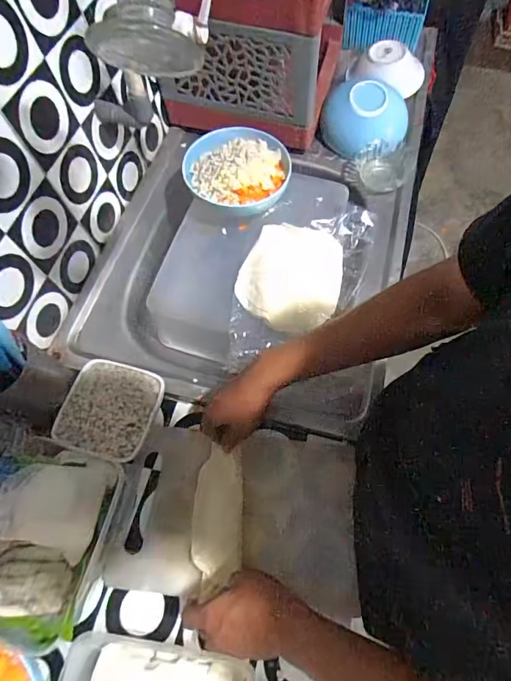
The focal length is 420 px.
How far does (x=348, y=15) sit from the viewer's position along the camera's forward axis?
0.856 meters

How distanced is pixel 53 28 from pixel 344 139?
1.662 feet

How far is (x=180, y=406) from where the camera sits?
643 mm

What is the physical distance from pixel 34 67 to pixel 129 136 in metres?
0.220

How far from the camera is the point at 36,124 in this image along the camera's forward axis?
549mm

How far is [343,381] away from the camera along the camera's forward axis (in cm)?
59.4

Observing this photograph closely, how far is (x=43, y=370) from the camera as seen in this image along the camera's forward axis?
0.586 metres

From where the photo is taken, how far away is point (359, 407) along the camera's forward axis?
0.593 m

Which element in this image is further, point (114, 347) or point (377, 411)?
point (114, 347)

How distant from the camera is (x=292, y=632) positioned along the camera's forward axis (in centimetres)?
39.8

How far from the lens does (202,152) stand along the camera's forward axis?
0.700 metres

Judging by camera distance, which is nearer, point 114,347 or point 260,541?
point 260,541

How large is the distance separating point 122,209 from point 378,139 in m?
0.507

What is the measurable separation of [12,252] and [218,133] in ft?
1.222

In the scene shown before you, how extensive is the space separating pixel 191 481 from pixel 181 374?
0.156 meters

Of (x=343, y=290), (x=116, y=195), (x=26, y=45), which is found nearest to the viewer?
(x=26, y=45)

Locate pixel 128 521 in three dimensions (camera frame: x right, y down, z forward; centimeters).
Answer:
(-15.9, 23.0, 57.7)

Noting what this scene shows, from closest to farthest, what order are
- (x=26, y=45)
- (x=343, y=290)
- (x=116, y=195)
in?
1. (x=26, y=45)
2. (x=343, y=290)
3. (x=116, y=195)

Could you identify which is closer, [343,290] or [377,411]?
[377,411]

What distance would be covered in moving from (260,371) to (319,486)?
204mm

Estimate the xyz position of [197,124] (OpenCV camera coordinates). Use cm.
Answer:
(-11.1, -43.2, 82.0)

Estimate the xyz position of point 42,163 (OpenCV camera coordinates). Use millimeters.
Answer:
(-278, -237, 571)

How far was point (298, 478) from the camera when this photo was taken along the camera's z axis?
0.594 meters
